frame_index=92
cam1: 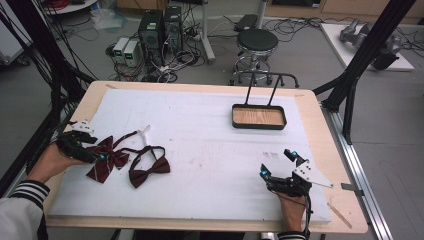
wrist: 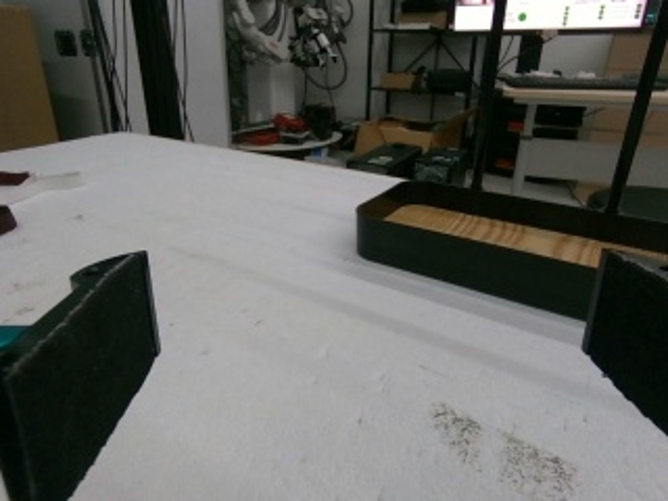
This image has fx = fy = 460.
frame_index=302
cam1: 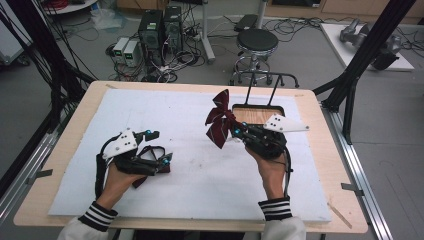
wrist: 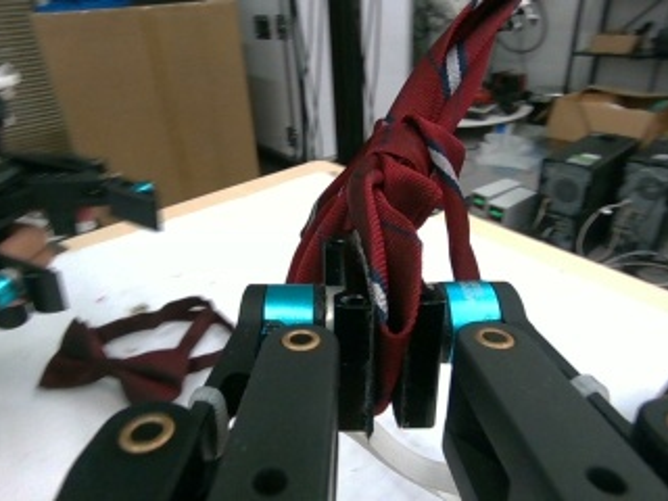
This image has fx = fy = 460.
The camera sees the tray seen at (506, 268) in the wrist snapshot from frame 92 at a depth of 251 mm.
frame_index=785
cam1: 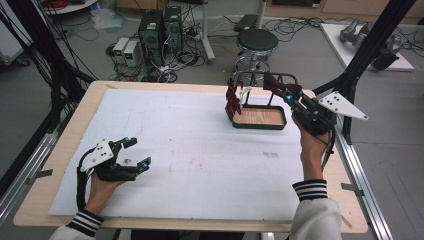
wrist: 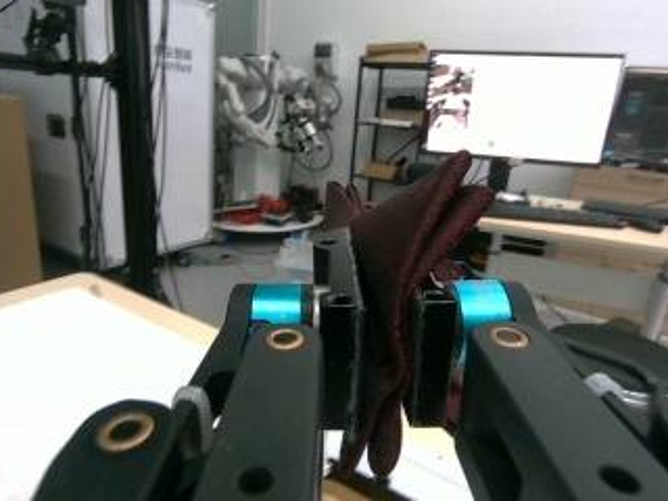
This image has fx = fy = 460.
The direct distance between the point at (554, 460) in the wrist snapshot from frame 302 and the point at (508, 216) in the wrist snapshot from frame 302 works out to 1743 mm.
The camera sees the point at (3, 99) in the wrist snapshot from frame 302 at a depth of 253 mm.
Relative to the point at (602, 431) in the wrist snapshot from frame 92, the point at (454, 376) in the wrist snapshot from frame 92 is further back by 26 mm.
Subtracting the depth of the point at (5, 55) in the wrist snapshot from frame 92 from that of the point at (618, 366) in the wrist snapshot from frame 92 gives -1506 mm.
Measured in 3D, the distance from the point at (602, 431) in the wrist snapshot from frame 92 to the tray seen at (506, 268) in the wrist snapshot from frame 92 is 98 mm.
